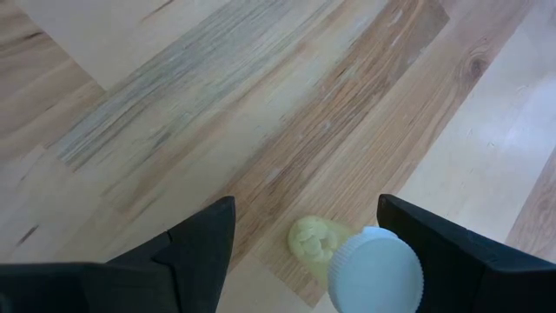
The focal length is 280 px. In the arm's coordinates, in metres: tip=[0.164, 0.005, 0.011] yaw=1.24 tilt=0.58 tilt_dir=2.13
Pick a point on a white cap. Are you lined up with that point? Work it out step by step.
White cap: at (375, 270)
Spot straight below the gripper: (283, 204)
Error right in the image ≈ -0.005 m, ignoring height (the point only appears right of the landing spot because of the viewpoint)
Error up in the image ≈ -0.011 m
Image right, in the arm's axes = (cos(yaw), sin(yaw)) = (cos(1.24), sin(1.24)) = (0.325, 0.946)
Image up, in the arm's axes = (-sin(yaw), cos(yaw)) = (-0.946, 0.325)
Move = error right × image right + error up × image up = -0.005 × (0.325, 0.946) + (-0.011) × (-0.946, 0.325) = (0.009, -0.008) m
New position = tip + move = (0.164, 0.005) + (0.009, -0.008) = (0.173, -0.003) m
Length of the move = √(0.009² + (-0.008)²) = 0.012 m
Lined up (within 0.02 m)? 0.012 < 0.02, so yes
